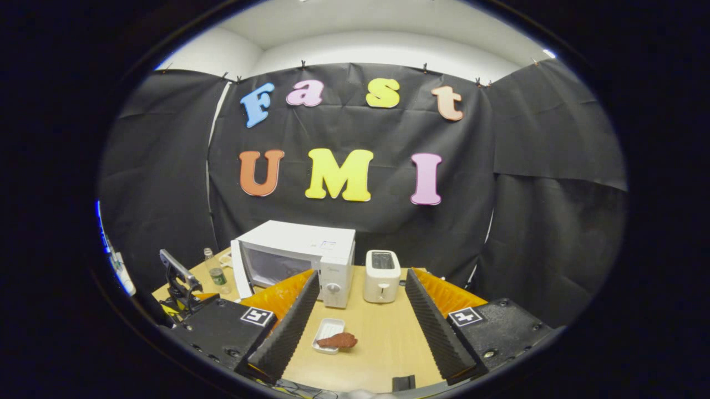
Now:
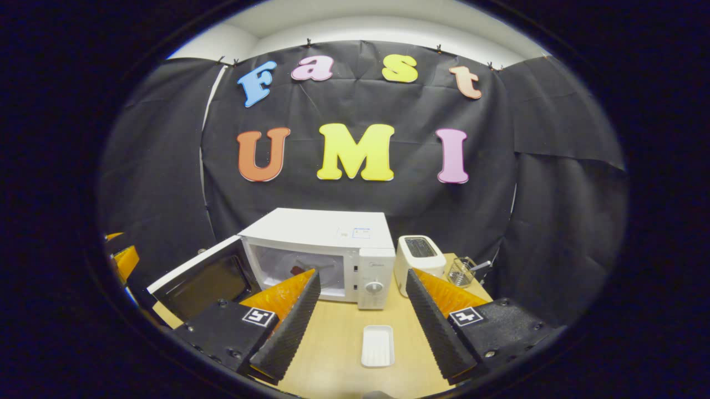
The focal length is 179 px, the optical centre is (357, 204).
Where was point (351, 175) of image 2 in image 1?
[334, 195]
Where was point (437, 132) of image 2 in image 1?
[413, 156]
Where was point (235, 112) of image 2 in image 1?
[238, 130]
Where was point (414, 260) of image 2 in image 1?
[373, 271]
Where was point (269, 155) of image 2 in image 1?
[266, 173]
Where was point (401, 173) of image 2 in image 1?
[378, 194]
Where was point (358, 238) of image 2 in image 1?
[324, 248]
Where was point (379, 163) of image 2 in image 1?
[358, 185]
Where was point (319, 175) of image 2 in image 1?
[307, 194]
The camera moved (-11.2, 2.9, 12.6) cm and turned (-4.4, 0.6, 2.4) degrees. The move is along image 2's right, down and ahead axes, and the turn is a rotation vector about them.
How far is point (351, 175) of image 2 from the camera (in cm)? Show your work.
Same point in image 1: (334, 195)
Lens distortion: small
With the camera's turn undone = (334, 195) rotated by (4.4, -0.6, -2.4) degrees = (331, 182)
Parallax in x = 331 - 351 = -20 px
Pixels from centre = 331 - 357 = -26 px
Depth = (focal length × move right - pixels from centre × move ahead) / parallax = (179 × (-11.2) - (-26) × 12.6) / (-20) = (-2004.8 - (-327.6)) / (-20) = -1677.2 / (-20) = 83.9 cm
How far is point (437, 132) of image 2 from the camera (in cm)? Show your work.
Same point in image 1: (413, 156)
Lens distortion: too large to triangulate
Depth ≈ 73.7 cm
